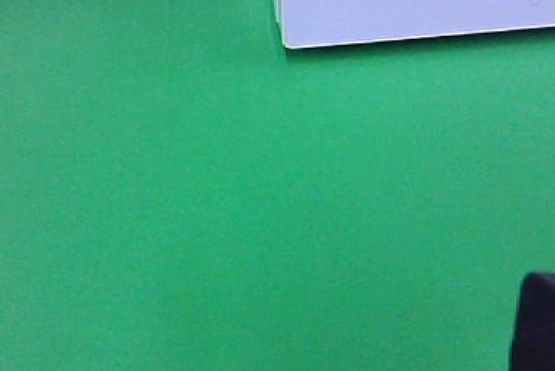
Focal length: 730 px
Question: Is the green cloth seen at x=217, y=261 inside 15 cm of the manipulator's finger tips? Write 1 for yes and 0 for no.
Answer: 0

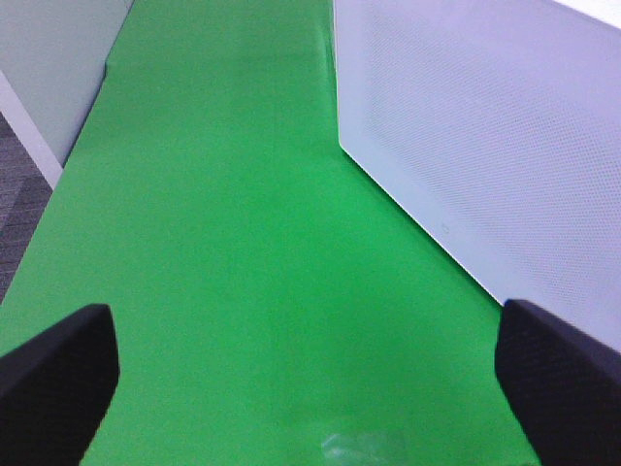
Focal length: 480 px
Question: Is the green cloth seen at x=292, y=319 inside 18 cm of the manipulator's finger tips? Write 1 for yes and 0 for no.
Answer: 0

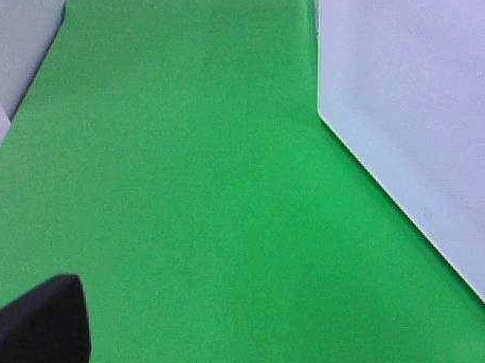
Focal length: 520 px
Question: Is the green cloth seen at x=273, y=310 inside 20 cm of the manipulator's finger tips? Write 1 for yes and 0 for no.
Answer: 0

